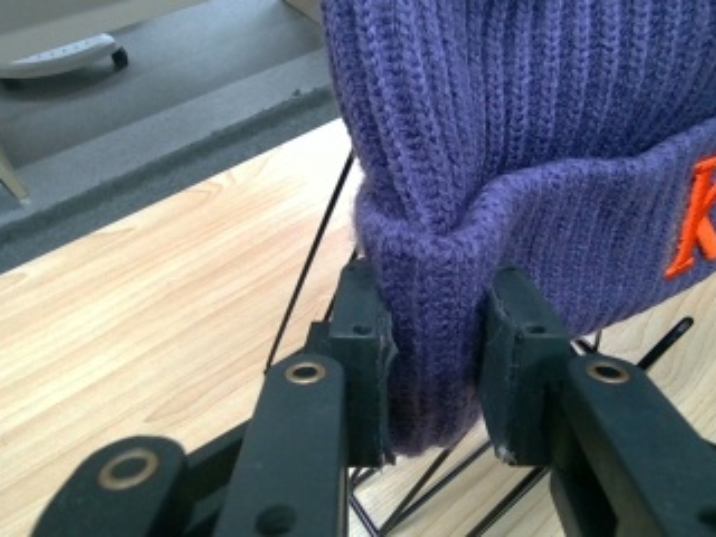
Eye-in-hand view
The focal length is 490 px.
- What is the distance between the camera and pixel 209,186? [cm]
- 44.5 centimeters.
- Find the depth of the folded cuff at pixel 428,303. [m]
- 0.082 meters.
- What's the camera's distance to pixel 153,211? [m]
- 0.427 meters.
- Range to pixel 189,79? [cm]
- 158.8 centimeters.
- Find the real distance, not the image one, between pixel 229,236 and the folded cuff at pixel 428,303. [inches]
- 13.7 inches.
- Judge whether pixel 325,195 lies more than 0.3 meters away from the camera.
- Yes.
